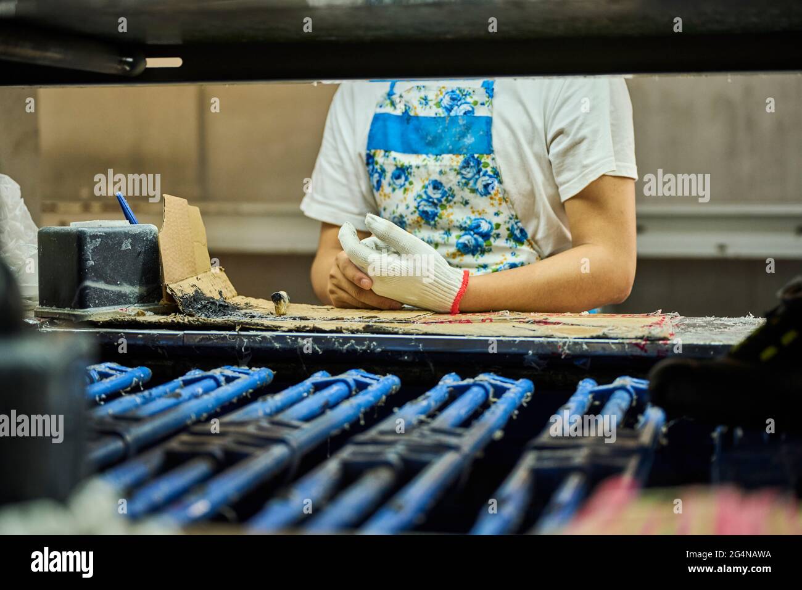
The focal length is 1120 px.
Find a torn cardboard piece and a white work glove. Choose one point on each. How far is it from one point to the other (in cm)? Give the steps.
Torn cardboard piece: pixel (194, 265), depth ≈ 149.6 cm
White work glove: pixel (405, 266), depth ≈ 151.7 cm
Gap across the image ≈ 28.1 cm
Depth gap = 151.7 − 149.6 = 2.1 cm
Total distance = √(gap across the image² + depth gap²) = √(28.1² + 2.1²) = 28.2 cm
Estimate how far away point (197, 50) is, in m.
1.199
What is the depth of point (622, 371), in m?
1.194
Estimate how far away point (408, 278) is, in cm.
150.7
